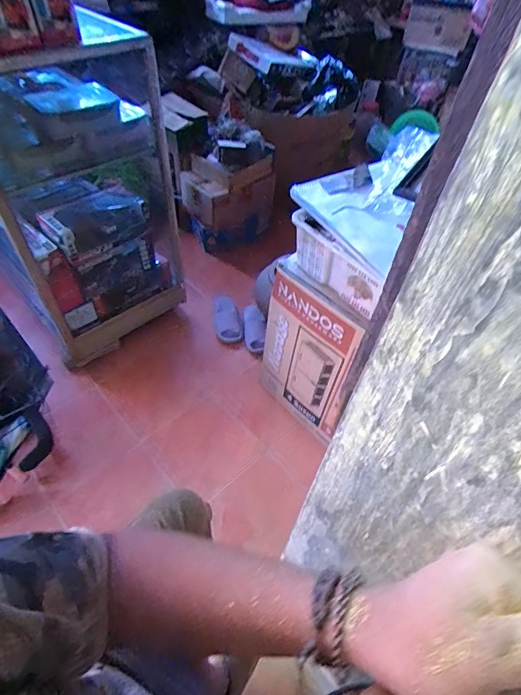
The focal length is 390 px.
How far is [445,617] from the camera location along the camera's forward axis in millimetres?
174

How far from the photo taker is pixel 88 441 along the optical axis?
4.549 ft

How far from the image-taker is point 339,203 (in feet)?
3.33

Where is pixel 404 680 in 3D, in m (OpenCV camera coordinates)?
(0.064, 0.149, 0.175)

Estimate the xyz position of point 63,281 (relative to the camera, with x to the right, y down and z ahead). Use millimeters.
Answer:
(-665, -222, 1320)

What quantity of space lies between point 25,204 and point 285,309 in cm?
102.3

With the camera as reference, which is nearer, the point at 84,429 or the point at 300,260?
the point at 300,260

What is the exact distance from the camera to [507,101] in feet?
0.41

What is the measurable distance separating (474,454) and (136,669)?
1.593 ft

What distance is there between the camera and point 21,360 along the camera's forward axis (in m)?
1.56

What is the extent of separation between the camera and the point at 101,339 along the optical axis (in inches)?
59.40

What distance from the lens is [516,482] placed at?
200mm

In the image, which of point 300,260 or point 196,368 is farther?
point 196,368

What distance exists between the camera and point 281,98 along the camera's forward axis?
2067 mm

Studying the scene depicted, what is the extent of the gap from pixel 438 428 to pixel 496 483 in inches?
1.54

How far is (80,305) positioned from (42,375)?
0.38 metres

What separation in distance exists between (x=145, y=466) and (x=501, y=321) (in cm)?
129.7

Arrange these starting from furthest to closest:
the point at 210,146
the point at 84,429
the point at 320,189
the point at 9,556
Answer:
the point at 210,146 > the point at 84,429 > the point at 320,189 > the point at 9,556

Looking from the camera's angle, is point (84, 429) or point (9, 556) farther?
point (84, 429)

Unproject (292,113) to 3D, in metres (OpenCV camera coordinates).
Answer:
(0.164, -1.189, 1.987)

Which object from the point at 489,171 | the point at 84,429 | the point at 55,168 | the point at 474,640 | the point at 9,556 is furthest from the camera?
the point at 84,429

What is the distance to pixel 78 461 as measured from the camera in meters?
1.31

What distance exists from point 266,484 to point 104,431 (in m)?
0.61
